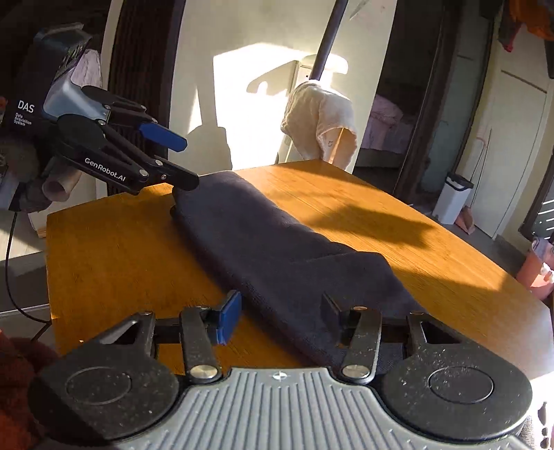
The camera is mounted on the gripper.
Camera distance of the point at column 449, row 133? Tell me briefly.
Estimated at 187.0 centimeters.
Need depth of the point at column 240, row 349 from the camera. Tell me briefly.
Roughly 18.1 centimeters.
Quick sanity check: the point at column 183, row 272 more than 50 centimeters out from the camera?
no
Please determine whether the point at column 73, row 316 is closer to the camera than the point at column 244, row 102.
yes
